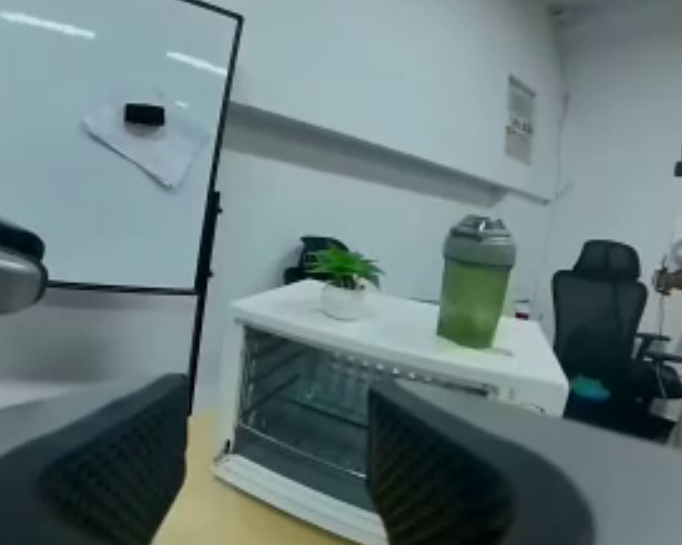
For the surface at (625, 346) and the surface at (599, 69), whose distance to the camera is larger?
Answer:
the surface at (599, 69)
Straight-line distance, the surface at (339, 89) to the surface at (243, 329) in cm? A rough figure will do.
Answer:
129 cm
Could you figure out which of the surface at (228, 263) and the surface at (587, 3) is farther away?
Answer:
the surface at (587, 3)
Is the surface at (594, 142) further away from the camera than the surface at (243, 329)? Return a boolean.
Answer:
true
